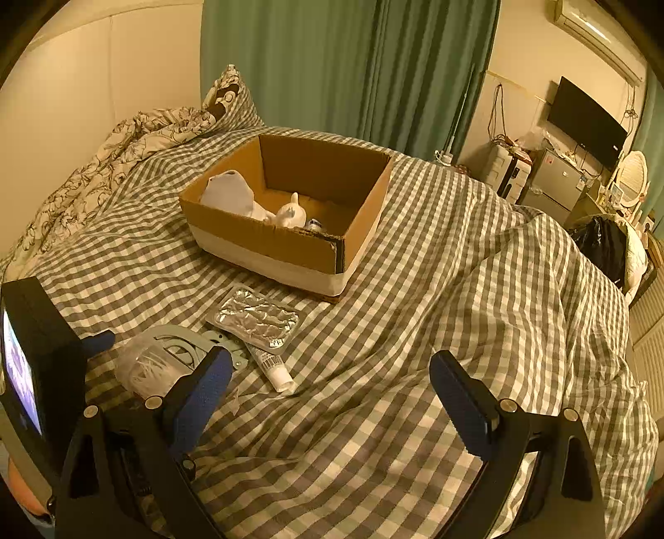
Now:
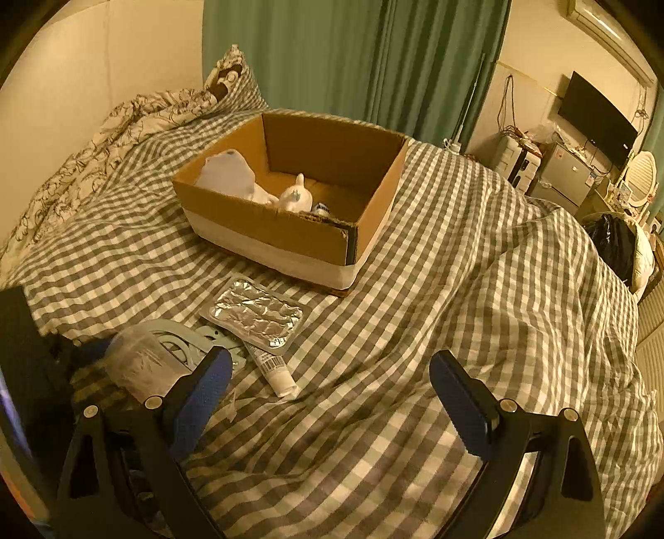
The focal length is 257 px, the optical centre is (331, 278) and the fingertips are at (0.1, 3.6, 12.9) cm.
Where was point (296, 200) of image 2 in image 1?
[291, 216]
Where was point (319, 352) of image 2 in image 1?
[314, 352]
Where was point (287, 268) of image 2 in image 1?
[284, 278]
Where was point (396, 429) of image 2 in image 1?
[381, 414]
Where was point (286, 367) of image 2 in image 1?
[284, 365]
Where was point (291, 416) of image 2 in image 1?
[288, 409]
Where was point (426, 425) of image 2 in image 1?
[407, 409]
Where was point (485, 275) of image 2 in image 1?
[467, 280]
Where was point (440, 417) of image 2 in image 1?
[420, 403]
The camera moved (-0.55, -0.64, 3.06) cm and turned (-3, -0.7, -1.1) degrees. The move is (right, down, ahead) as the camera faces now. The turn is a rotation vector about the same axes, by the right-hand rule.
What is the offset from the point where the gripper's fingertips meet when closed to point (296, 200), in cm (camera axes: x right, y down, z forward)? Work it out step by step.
Same point in image 1: (291, 216)
Lens distortion: small
Corrected for the turn = (291, 216) rotated by (3, 0.7, 1.1) degrees = (295, 201)
Disparity in x = 295 - 296 = -1 px, too small to triangulate
Depth by eye ≈ 27.3 cm
Right of the camera ≈ -3.9 cm
Down from the camera ≈ -8.6 cm
From the fingertips = (right, down, depth) - fingertips = (-3.9, -8.6, 27.3) - (0.1, 3.6, 12.9) = (-4.0, -12.2, 14.4) cm
Would closing now pinch that exact spot? no
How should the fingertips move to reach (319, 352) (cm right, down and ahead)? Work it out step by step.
Same point in image 1: (314, 352)
Lens distortion: small
Corrected for the turn = (314, 352) rotated by (3, 0.7, 1.1) degrees = (316, 337)
Disparity in y = 337 - 352 = -15 px
Pixels from centre = 337 - 278 = 59 px
Depth = (focal length * move down - pixels from centre * move ahead) / disparity = (257 * (-0.64) - 59 * 3.06) / (-15) = (-164.48 - 180.54) / (-15) = -345.02 / (-15) = 23.0 cm
Right of the camera ≈ -1.1 cm
Down from the camera ≈ 6.9 cm
From the fingertips = (right, down, depth) - fingertips = (-1.1, 6.9, 23.0) - (0.1, 3.6, 12.9) = (-1.2, 3.3, 10.1) cm
Would closing now pinch that exact spot? no
